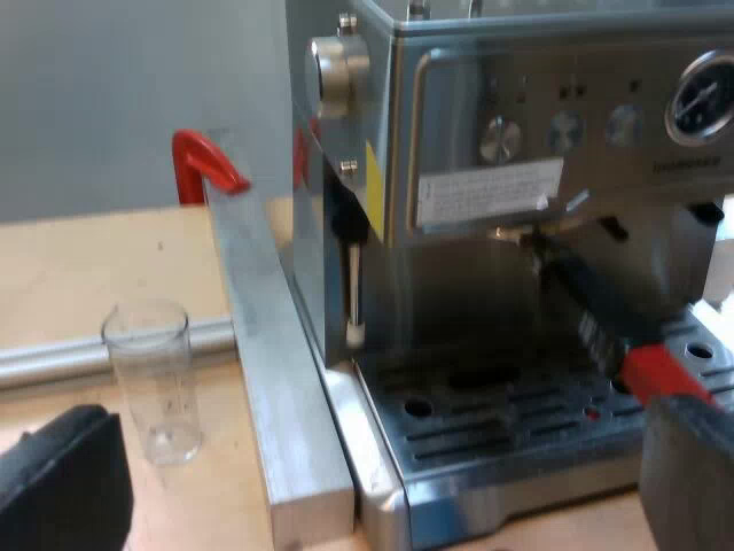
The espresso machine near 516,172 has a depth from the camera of 311 millimetres.
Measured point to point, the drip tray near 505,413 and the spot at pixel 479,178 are 206 millimetres apart.
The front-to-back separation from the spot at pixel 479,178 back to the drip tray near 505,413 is 154 millimetres.
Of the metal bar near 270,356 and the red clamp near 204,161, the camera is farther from the red clamp.
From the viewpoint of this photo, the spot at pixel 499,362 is 501 millimetres away.
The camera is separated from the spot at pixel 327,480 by 420 millimetres.
